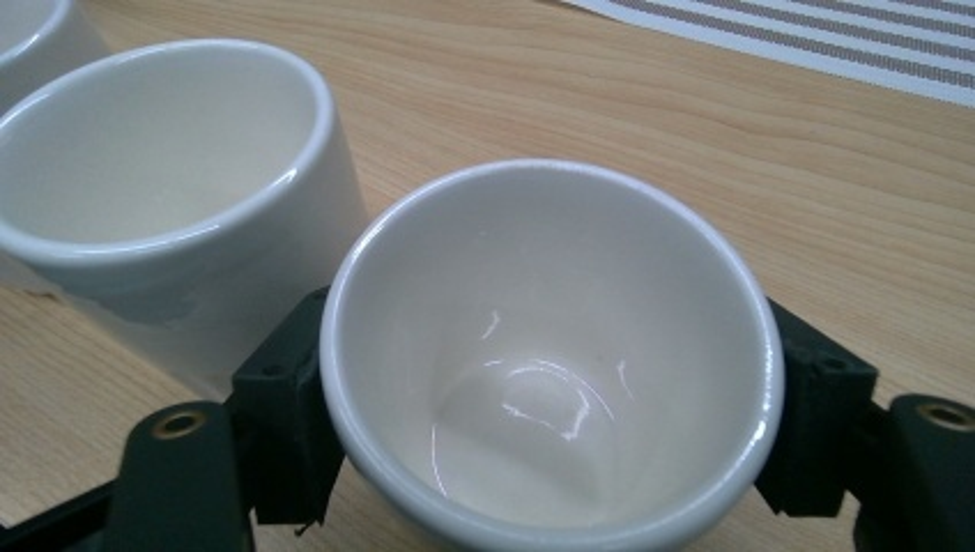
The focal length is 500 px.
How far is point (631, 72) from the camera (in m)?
0.221
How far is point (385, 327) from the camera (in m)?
0.086
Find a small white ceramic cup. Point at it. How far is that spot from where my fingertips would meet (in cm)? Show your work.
Where the fingertips would meet: pixel (526, 305), depth ≈ 11.2 cm
Small white ceramic cup: pixel (553, 353), depth ≈ 11.3 cm
Forward = object depth − fingertip depth = 11.3 − 11.2 = 0.1 cm
Right of the fingertips ≈ 0.6 cm
Down from the fingertips ≈ 1.1 cm
Total distance = √(forward² + right² + down²) = √(0.1² + 0.6² + 1.1²) = 1.3 cm
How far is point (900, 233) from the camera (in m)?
0.166
